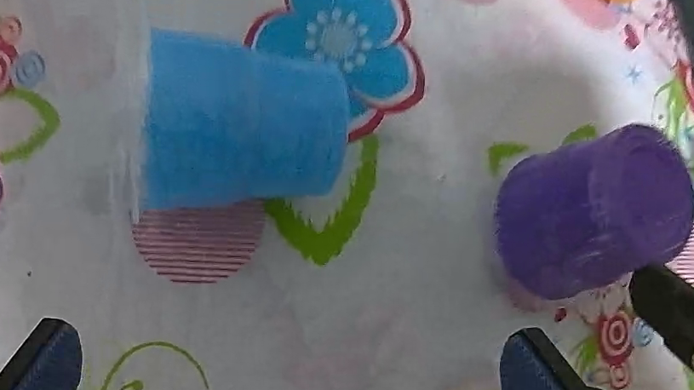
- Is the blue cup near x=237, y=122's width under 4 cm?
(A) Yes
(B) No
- B
